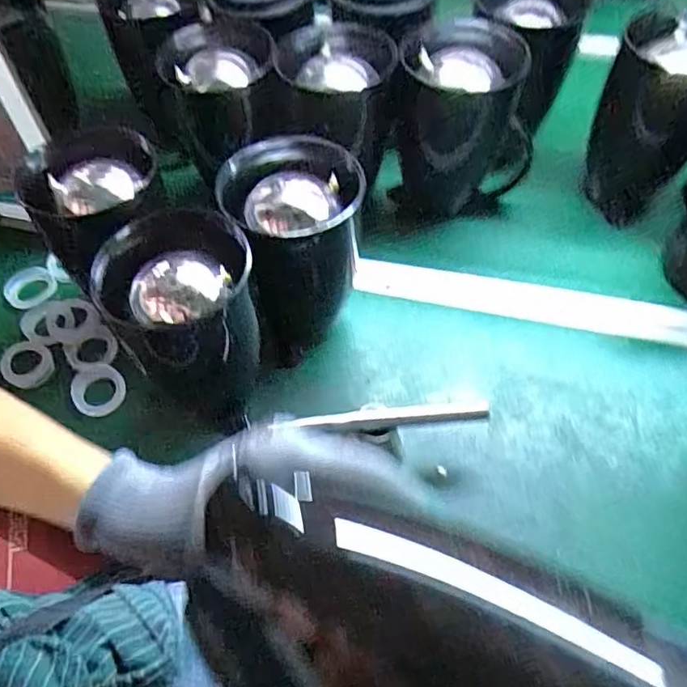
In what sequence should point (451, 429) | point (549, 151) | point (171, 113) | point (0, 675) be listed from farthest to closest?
point (549, 151) > point (171, 113) > point (451, 429) > point (0, 675)

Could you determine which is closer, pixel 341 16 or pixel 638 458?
pixel 638 458

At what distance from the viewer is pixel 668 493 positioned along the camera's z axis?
551mm

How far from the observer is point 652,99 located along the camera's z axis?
2.301 feet

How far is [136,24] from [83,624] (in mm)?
672

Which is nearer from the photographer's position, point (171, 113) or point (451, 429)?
point (451, 429)

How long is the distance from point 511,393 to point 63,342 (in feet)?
1.635

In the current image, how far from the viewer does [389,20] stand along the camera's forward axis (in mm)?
724

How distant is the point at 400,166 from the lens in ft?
2.434

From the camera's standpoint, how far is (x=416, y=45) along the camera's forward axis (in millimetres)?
665

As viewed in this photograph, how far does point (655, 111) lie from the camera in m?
0.704

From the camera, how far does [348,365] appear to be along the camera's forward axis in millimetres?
623

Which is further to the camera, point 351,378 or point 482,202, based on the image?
point 482,202

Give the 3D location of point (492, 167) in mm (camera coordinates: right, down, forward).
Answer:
(182, -213, 749)

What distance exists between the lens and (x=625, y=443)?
57.8cm

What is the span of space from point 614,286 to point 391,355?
306 millimetres

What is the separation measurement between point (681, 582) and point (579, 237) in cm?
42.2

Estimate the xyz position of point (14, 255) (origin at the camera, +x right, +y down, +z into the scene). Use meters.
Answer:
(-0.418, -0.110, 0.717)

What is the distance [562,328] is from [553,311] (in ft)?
0.079

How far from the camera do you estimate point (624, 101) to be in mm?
713

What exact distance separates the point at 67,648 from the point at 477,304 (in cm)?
53.1

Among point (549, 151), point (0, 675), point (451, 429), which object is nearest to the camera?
point (0, 675)

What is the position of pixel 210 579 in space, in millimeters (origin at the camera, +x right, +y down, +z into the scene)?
(-54, 97, 225)
